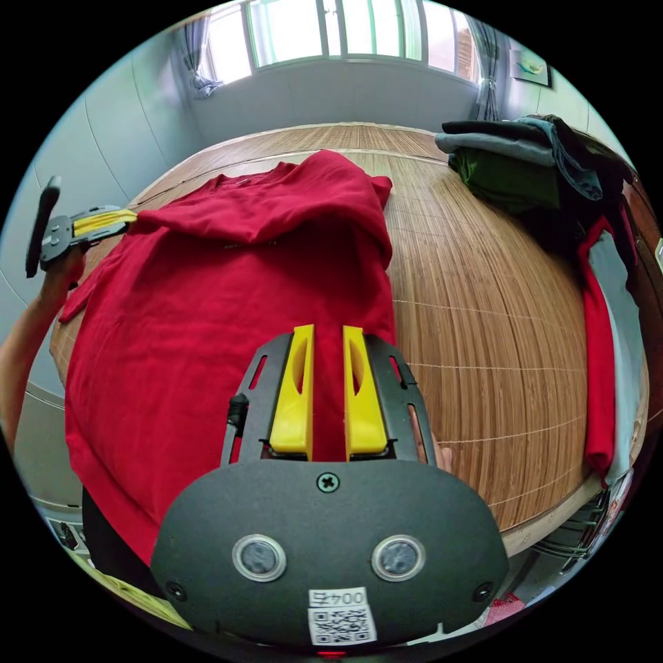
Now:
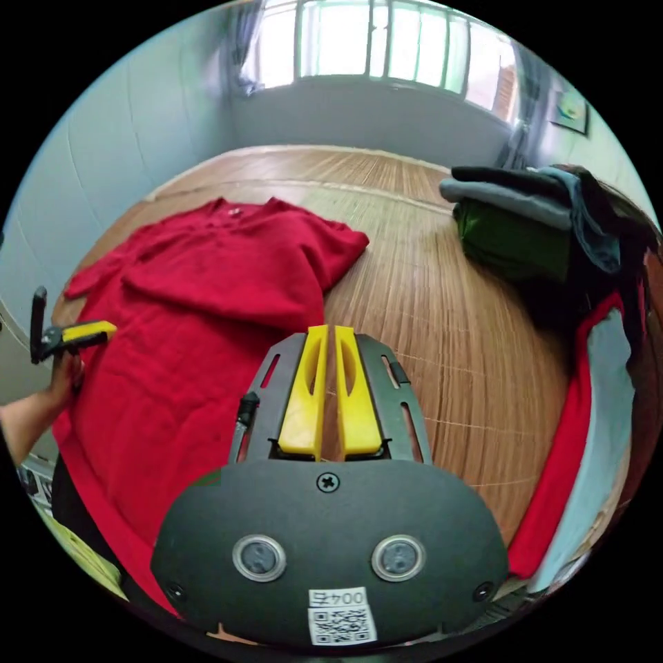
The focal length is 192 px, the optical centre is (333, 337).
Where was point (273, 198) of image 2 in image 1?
[281, 163]
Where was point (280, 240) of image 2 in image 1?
[316, 186]
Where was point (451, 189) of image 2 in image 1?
[447, 141]
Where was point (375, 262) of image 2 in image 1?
[403, 202]
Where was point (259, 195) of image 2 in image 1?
[259, 168]
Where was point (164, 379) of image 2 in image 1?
[215, 338]
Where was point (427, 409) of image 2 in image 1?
[497, 308]
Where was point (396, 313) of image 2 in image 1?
[441, 238]
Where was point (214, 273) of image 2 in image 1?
[248, 227]
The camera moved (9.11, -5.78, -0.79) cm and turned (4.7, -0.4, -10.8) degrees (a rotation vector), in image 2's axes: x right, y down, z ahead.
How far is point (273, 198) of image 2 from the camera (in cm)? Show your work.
In image 1: (281, 163)
Lens distortion: too large to triangulate
Depth ≈ 33.9 cm
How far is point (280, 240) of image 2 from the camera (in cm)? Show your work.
In image 1: (316, 186)
Lens distortion: too large to triangulate
Depth ≈ 24.8 cm
